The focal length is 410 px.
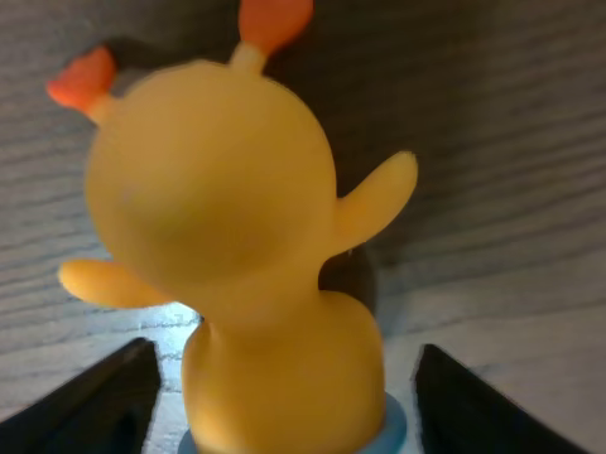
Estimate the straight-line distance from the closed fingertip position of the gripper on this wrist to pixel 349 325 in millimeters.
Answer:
20

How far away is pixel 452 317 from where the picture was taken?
0.12 m

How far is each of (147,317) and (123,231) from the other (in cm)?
5.5

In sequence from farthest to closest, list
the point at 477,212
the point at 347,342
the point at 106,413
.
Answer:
the point at 477,212, the point at 347,342, the point at 106,413

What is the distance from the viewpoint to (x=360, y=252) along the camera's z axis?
0.381 ft

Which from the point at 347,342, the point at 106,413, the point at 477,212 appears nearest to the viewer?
the point at 106,413

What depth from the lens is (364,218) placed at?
0.09 m

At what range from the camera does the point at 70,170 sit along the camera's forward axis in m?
0.10

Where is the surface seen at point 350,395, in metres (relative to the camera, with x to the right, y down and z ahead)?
(0.010, 0.036, 0.088)

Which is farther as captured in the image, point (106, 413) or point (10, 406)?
point (10, 406)

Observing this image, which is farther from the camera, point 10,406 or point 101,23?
point 10,406

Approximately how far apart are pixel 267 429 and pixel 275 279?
3.2 cm

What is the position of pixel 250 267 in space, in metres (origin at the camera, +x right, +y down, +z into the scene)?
(-0.010, 0.008, 0.076)

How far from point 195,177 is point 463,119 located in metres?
0.07

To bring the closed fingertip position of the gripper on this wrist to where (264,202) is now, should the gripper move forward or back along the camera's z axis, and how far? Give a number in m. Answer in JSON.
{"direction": "back", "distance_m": 0.022}

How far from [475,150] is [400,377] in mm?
72

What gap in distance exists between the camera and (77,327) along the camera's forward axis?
4.69 inches

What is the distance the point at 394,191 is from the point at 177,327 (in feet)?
0.25

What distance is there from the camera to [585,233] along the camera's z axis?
0.12 m

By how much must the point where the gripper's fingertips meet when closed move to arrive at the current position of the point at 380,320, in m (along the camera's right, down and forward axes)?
(0.028, -0.006, 0.028)

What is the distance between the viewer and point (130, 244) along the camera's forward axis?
73mm

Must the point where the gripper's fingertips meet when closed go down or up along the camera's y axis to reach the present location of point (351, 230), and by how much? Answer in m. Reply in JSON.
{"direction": "up", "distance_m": 0.034}

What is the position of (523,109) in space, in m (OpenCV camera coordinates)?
(0.056, -0.030, 0.106)

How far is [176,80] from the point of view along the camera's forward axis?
71 millimetres

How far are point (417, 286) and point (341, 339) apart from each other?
3.9 centimetres

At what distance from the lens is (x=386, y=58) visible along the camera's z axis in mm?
100

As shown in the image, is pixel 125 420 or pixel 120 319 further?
pixel 120 319
